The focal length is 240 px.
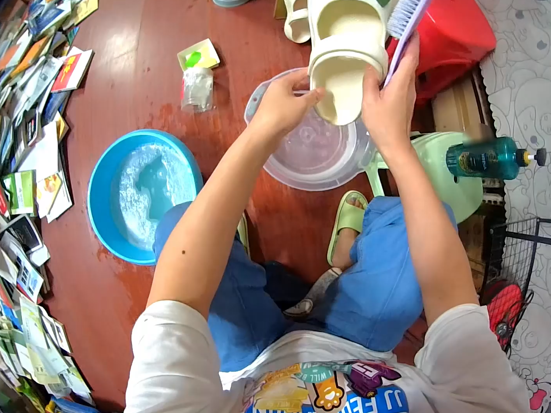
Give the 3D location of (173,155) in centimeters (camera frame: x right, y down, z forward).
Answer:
(-29.8, -14.8, 64.4)

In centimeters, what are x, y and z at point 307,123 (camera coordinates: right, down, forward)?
(9.7, -26.4, 72.1)

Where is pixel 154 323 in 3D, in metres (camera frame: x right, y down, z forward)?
(-0.125, 0.115, 0.198)

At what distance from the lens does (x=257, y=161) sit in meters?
0.267

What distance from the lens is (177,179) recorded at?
2.123 feet

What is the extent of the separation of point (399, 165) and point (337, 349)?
32.8 centimetres

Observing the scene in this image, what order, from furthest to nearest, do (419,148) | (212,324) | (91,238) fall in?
1. (91,238)
2. (419,148)
3. (212,324)

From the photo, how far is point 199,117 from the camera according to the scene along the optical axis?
2.352 ft

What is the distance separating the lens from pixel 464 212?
494 mm

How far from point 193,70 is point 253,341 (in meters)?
0.715

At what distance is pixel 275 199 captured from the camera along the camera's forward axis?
746 millimetres

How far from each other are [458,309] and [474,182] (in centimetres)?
47.5

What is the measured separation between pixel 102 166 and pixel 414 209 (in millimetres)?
758

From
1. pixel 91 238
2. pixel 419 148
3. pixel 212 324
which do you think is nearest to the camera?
pixel 212 324

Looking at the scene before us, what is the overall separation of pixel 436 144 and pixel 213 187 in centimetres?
51.4

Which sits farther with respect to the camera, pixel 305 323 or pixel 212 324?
pixel 305 323

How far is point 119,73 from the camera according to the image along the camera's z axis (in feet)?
2.224

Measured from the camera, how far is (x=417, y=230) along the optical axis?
0.263 m

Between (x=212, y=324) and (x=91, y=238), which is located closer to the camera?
(x=212, y=324)

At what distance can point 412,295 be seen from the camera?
0.327 meters

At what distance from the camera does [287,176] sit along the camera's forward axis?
63.5 cm

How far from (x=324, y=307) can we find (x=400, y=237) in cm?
25.0
